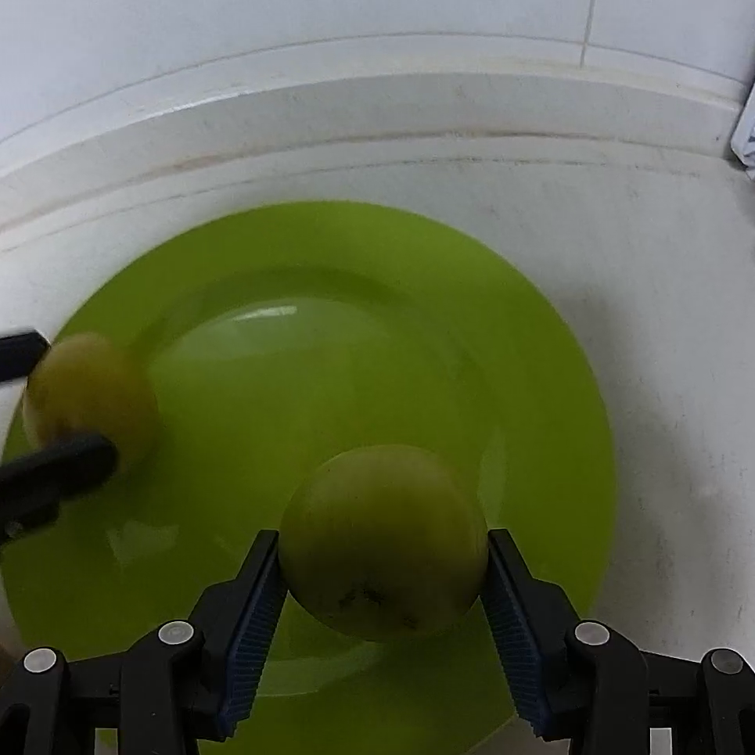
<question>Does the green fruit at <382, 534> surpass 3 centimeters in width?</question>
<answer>Yep</answer>
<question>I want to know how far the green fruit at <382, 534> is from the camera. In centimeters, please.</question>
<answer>9.0 centimeters</answer>
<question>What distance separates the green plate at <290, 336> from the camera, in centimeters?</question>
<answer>18.1 centimeters</answer>
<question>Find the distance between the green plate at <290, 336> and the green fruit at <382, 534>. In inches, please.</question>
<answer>4.3 inches</answer>
